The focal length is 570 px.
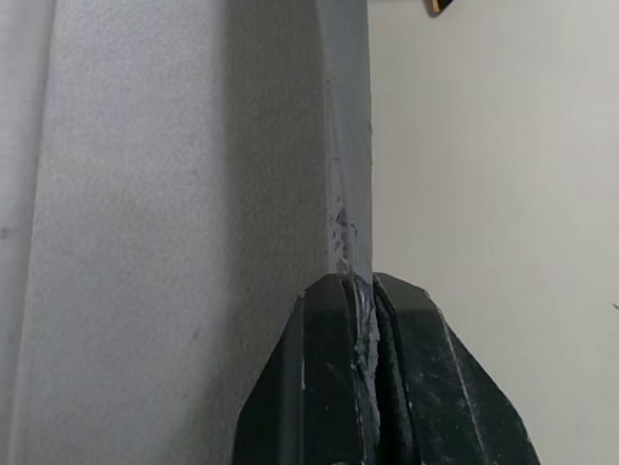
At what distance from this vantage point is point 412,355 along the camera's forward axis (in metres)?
0.069

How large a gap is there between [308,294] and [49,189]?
0.194ft

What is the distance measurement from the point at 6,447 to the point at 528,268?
10.0 centimetres

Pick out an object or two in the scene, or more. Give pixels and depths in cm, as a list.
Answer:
- wall [343, 183]: 10.4 cm

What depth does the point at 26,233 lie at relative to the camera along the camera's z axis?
109 millimetres

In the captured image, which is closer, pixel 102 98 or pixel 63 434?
pixel 63 434

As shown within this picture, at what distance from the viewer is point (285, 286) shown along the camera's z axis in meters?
0.103

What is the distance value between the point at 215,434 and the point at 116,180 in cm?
5.2

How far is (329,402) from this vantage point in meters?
0.065

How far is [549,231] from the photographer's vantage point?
0.112 m

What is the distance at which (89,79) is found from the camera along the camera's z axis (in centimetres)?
11.9

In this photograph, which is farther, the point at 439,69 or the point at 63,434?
the point at 439,69

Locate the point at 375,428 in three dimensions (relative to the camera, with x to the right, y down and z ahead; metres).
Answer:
(0.008, 0.024, 0.067)

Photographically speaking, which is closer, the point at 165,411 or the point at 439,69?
the point at 165,411

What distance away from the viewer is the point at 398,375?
0.221 feet

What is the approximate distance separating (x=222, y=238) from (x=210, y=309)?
14 millimetres

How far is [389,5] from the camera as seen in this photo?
4.98 inches

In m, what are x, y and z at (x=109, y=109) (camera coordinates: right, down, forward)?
(-0.041, -0.025, 0.117)
